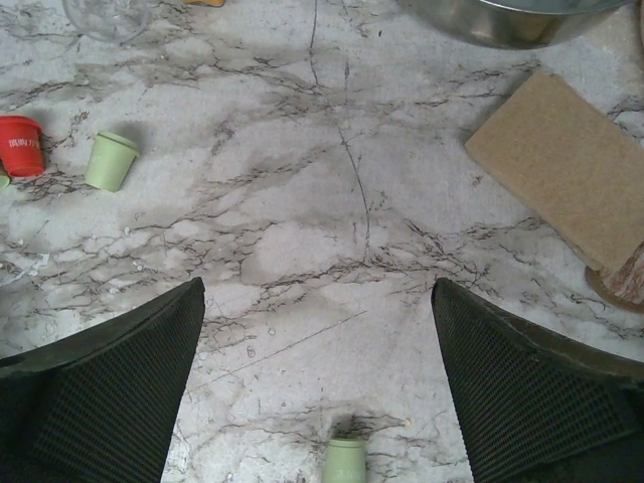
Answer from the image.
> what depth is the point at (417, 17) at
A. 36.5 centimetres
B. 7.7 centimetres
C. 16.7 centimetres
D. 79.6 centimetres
A. 36.5 centimetres
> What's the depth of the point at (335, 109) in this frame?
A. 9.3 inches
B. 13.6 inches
B. 13.6 inches
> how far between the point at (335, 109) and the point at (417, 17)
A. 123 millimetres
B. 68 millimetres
A. 123 millimetres
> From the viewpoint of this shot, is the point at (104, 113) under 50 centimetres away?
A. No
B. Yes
B. Yes
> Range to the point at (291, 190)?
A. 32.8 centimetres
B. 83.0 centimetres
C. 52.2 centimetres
A. 32.8 centimetres
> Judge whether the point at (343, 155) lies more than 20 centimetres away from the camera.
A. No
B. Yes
B. Yes
